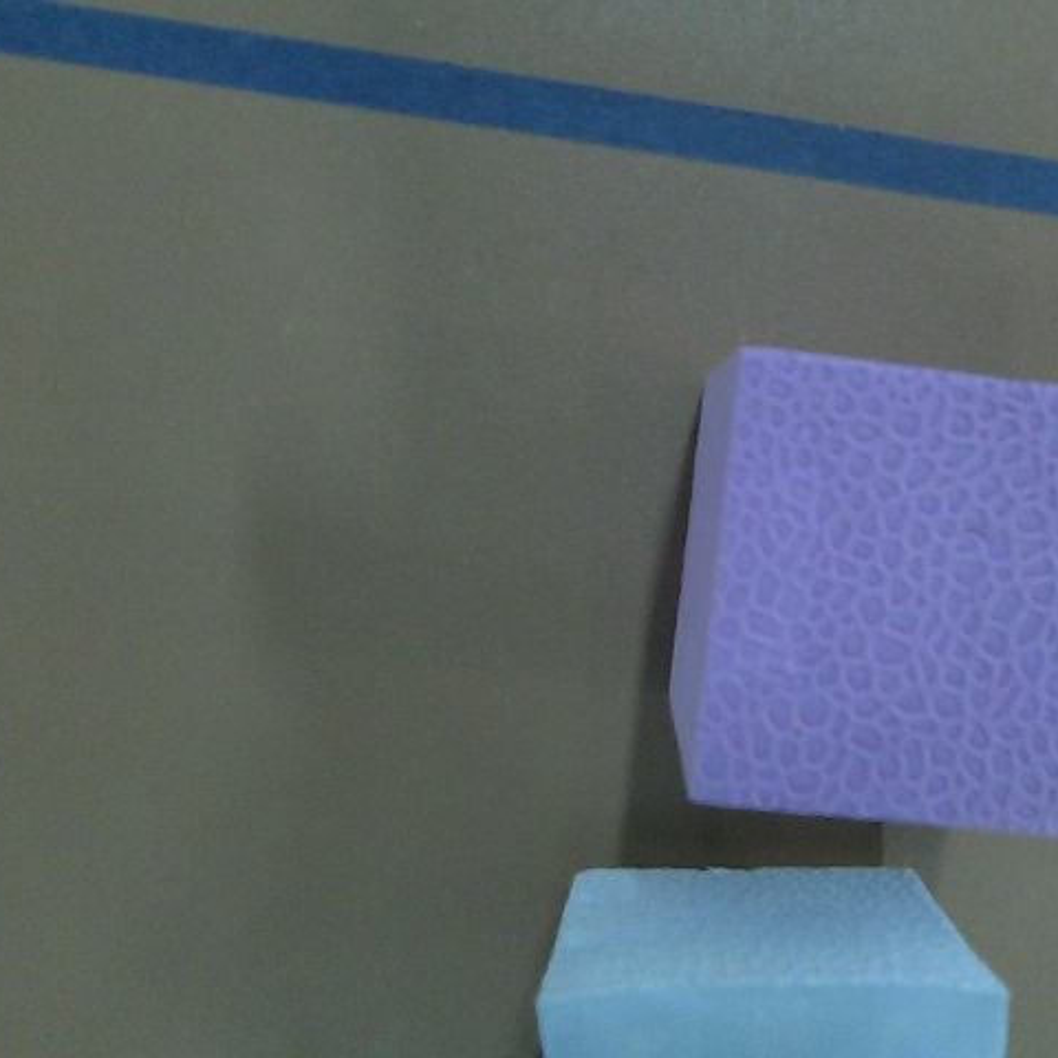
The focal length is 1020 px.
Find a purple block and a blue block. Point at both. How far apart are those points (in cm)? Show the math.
Purple block: at (926, 596), depth ≈ 13.4 cm
Blue block: at (774, 973), depth ≈ 13.6 cm
Offset across the image ≈ 5.4 cm
Depth offset = 13.6 - 13.4 = 0.2 cm
Straight-line distance = √(offset across the image² + depth offset²) = √(5.4² + 0.2²) = 5.4 cm
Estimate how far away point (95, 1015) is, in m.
0.194
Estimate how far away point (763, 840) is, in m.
0.199
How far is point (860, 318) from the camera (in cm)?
19.1
